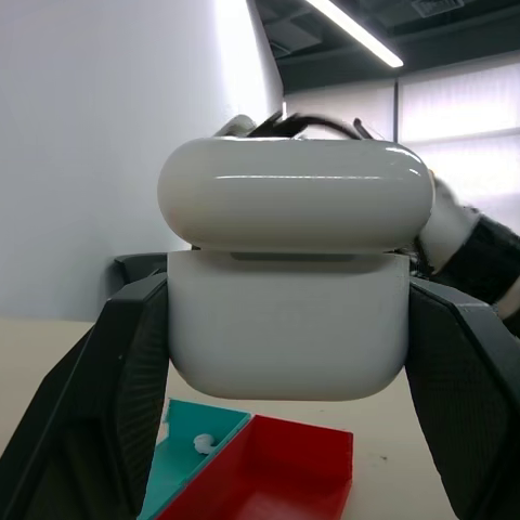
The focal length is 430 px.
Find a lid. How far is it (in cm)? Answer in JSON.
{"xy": [294, 195], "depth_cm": 7.5}
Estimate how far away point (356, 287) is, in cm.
8.5
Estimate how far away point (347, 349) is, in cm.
8.4
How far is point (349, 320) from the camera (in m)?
0.084
